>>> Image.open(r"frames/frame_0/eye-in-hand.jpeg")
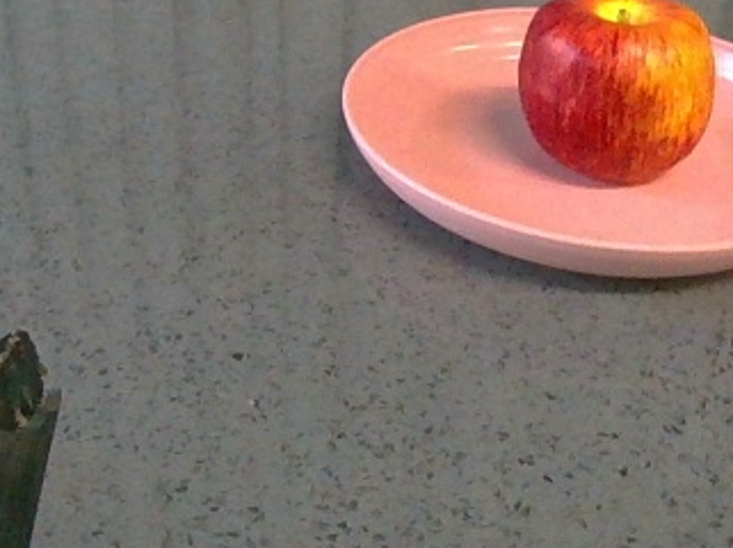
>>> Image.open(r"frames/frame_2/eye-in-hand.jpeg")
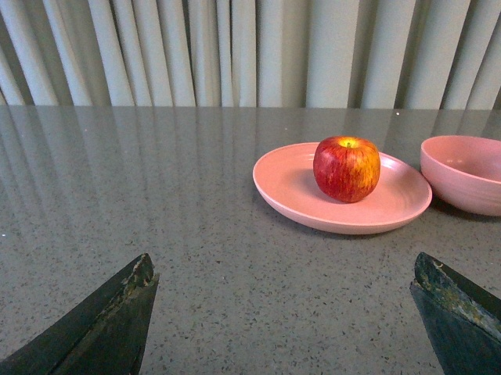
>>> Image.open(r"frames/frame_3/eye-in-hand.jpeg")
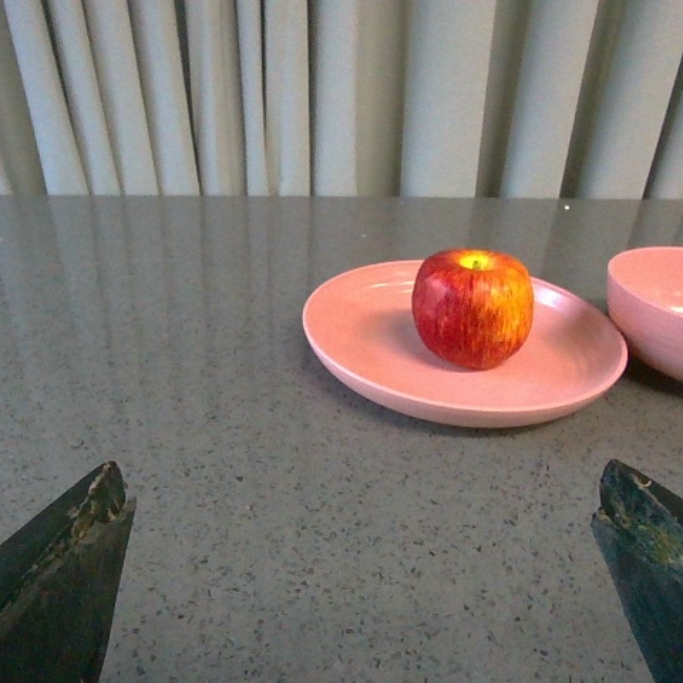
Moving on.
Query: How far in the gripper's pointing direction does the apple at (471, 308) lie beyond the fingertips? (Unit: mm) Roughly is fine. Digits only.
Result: 203
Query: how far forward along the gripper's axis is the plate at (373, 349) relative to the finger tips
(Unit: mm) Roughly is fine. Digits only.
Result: 240
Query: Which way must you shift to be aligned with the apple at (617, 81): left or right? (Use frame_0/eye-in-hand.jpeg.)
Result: right
